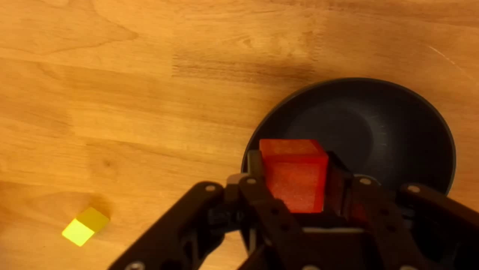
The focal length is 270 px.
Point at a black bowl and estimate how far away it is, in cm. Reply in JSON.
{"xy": [412, 123], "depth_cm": 23.0}
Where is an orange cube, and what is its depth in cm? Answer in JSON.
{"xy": [294, 187], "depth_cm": 15.4}
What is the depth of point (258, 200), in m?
0.10
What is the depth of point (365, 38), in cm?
24.4
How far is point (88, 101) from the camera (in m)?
0.29
